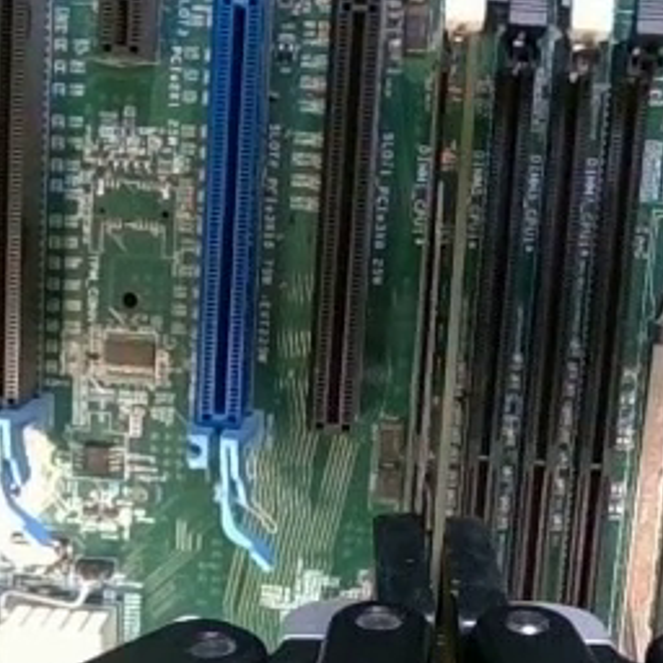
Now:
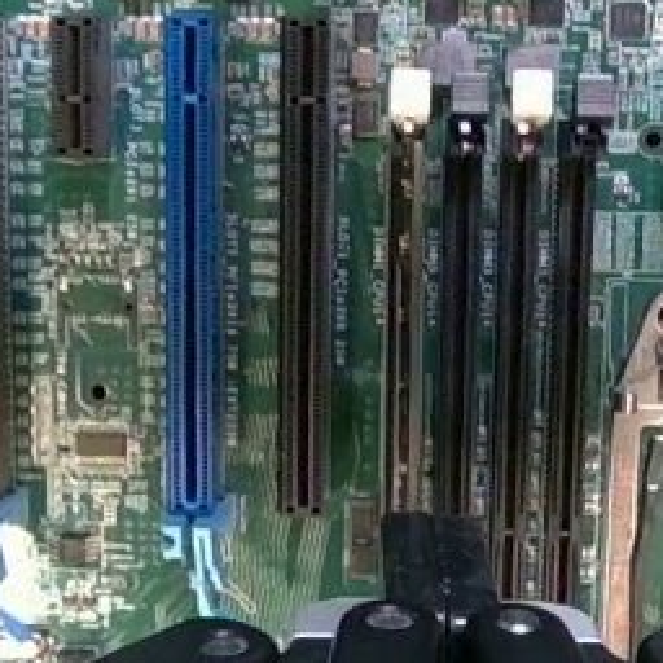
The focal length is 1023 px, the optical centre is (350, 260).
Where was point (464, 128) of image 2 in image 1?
[519, 43]
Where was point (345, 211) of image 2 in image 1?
[390, 127]
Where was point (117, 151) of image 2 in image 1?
[162, 55]
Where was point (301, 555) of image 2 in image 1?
[327, 475]
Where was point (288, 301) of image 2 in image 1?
[329, 215]
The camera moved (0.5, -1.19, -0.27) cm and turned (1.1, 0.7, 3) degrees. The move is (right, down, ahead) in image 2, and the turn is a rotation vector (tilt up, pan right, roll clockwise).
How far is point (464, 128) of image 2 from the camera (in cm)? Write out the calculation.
In image 1: (519, 43)
Lens distortion: small
With the camera's turn undone = (519, 43) rotated by (-1.1, -0.7, -3) degrees = (495, 56)
Shift in y = 56 - 128 = -72 px
Pixels from centre = 56 - 260 = -204 px
Depth = (focal length × move down - pixels from centre × move ahead) / shift = (1023 × (-1.19) - (-204) × (-0.27)) / (-72) = (-1217.37 - 55.08) / (-72) = -1272.45 / (-72) = 17.7 cm
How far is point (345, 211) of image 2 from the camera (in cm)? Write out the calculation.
In image 1: (390, 127)
Lens distortion: small
With the camera's turn undone = (390, 127) rotated by (-1.1, -0.7, -3) degrees = (371, 145)
Shift in y = 145 - 211 = -66 px
Pixels from centre = 145 - 260 = -115 px
Depth = (focal length × move down - pixels from centre × move ahead) / shift = (1023 × (-1.19) - (-115) × (-0.27)) / (-66) = (-1217.37 - 31.05) / (-66) = -1248.42 / (-66) = 18.9 cm
